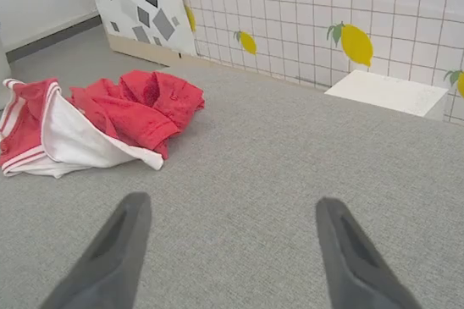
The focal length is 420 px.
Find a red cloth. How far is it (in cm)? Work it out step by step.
Location: (140, 108)
Edges: (121, 140), (147, 72)
Size in the image = sqrt((147 - 121)**2 + (140 - 72)**2) = 73 px
True size ~ 7.2 cm
Distance from the camera = focal length * true size / size in the image = 420 * 7.2 / 73 = 41.4 cm
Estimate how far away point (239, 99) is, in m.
0.50
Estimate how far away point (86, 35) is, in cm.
202.3
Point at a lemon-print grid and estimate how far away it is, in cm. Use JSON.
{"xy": [456, 1], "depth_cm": 77.3}
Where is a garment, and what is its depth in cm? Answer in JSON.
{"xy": [53, 145], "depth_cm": 40.7}
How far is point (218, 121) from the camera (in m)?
0.46
